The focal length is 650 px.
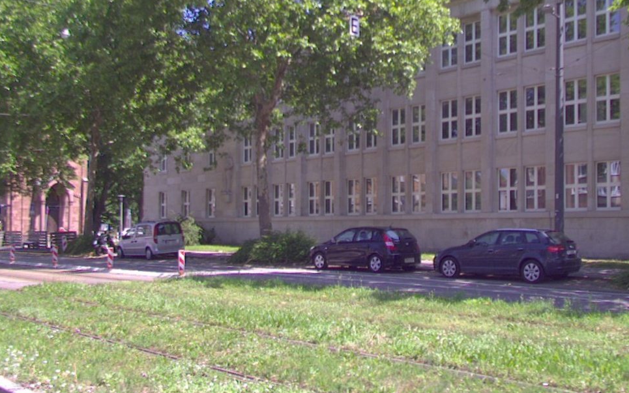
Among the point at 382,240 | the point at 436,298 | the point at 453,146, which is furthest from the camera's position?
the point at 453,146

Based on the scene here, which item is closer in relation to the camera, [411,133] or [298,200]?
[411,133]

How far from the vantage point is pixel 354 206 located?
3638cm

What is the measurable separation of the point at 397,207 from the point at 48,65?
742 inches

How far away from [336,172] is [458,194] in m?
8.31

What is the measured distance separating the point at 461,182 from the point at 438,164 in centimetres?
165

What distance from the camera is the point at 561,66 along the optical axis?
88.9ft

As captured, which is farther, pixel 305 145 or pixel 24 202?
pixel 24 202

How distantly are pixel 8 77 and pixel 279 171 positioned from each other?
15.6 m

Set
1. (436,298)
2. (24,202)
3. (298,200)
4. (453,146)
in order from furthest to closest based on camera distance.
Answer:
1. (24,202)
2. (298,200)
3. (453,146)
4. (436,298)

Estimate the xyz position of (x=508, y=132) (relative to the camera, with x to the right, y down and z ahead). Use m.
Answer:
(8.84, -2.82, 28.90)

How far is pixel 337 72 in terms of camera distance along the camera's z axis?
2679 cm

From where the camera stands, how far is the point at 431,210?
31.6 meters

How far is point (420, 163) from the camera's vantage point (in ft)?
107

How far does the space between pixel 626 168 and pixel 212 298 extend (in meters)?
19.9

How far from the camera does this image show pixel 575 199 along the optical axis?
2654 cm

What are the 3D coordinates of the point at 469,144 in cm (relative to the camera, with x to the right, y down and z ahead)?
(743, -243, 3052)

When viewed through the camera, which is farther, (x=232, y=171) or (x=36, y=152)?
(x=36, y=152)

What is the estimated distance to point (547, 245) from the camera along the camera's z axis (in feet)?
53.1

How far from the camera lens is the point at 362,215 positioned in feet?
115

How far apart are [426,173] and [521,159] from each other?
5.14 meters

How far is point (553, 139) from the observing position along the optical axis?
2698cm

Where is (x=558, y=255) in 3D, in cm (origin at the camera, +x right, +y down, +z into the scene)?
(622, 147, 1603)
